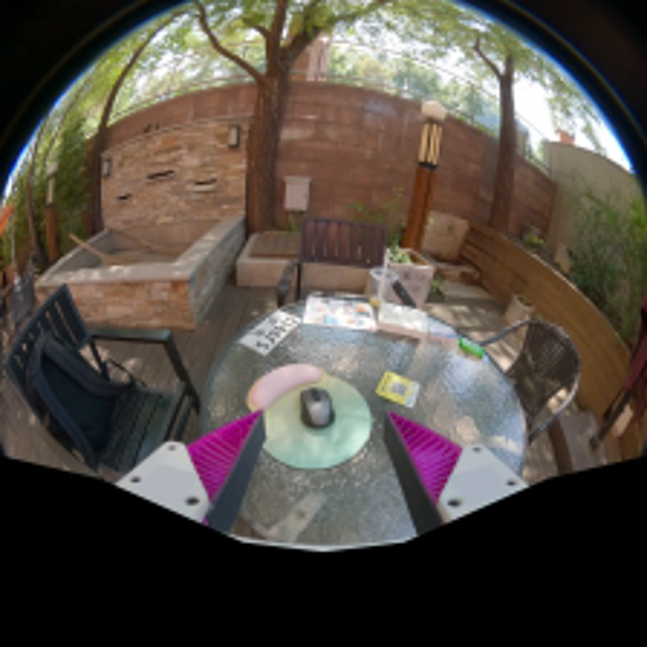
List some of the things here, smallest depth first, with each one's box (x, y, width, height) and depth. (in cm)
green round mouse pad: [263, 375, 110, 93], 41.0 cm
black computer mouse: [300, 387, 35, 40], 43.7 cm
pink wrist rest: [248, 364, 76, 46], 49.4 cm
yellow card: [375, 373, 44, 34], 53.5 cm
green object: [459, 338, 23, 20], 66.4 cm
white paper: [240, 312, 60, 43], 67.6 cm
white paper: [427, 318, 29, 20], 72.8 cm
white paper: [303, 298, 72, 34], 76.5 cm
black chair: [277, 217, 139, 89], 137.9 cm
lamp post: [401, 101, 47, 150], 166.7 cm

